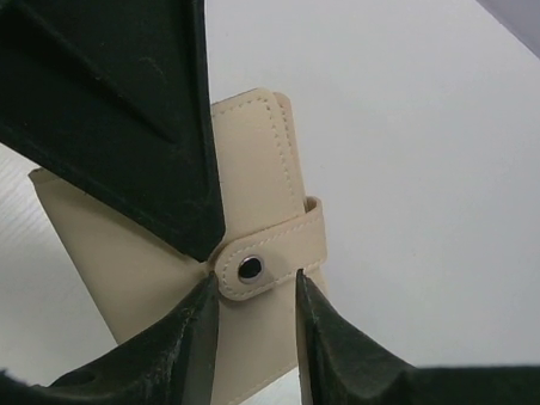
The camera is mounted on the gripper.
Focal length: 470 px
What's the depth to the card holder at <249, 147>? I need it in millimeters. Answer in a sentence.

From the lens, the card holder at <249, 147> is about 143 mm away.

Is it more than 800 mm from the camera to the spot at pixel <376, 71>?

No.

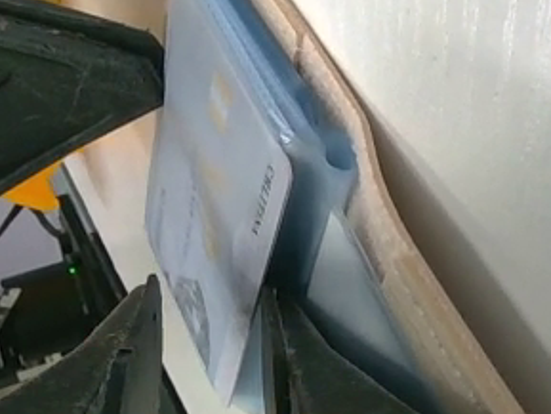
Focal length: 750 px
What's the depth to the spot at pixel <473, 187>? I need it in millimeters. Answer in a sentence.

From the lens, the spot at pixel <473, 187> is about 92 mm away.

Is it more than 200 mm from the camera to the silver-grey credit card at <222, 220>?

No.

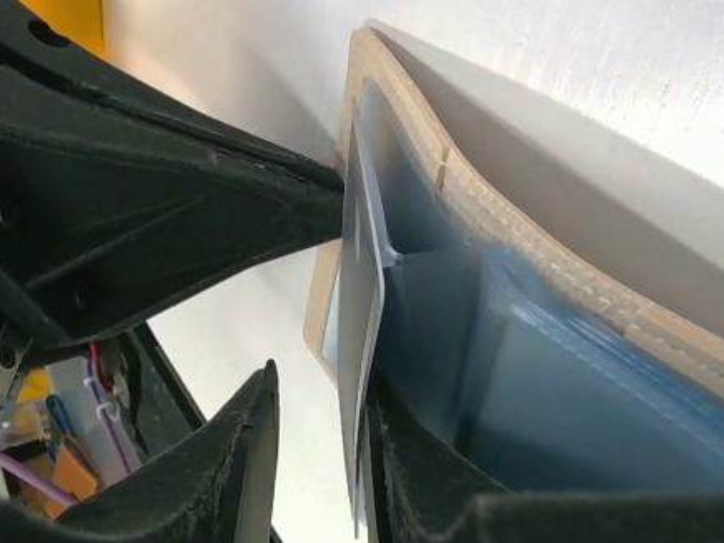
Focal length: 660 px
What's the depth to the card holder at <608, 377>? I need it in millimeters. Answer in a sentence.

From the lens, the card holder at <608, 377> is about 87 mm away.

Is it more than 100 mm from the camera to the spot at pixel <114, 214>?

Yes.

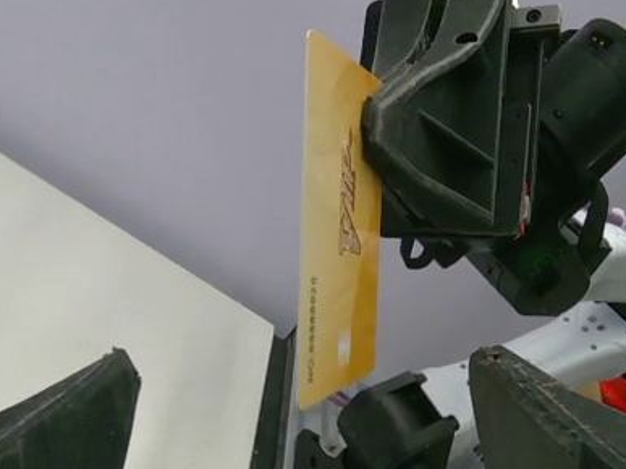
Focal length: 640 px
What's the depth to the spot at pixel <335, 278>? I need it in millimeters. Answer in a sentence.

From the lens, the spot at pixel <335, 278> is about 164 mm away.

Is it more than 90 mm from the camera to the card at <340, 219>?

Yes.

